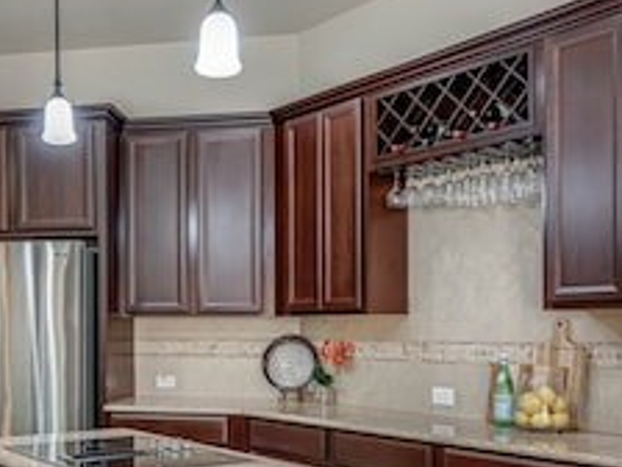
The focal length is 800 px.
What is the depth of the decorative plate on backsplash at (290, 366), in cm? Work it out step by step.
Opposite edges: (260, 363), (319, 363)
Real size: about 31.1 cm
Apparent size = 319 - 260 = 59 px
Depth = focal length * real size / apparent size = 800 * 31.1 / 59 = 421.7 cm
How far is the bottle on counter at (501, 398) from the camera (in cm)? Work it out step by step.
Opposite edges: (503, 360), (502, 427)
Real size: about 26.4 cm
Apparent size = sqrt((503 - 502)^2 + (427 - 360)^2) = 67 px
Depth = focal length * real size / apparent size = 800 * 26.4 / 67 = 315.2 cm
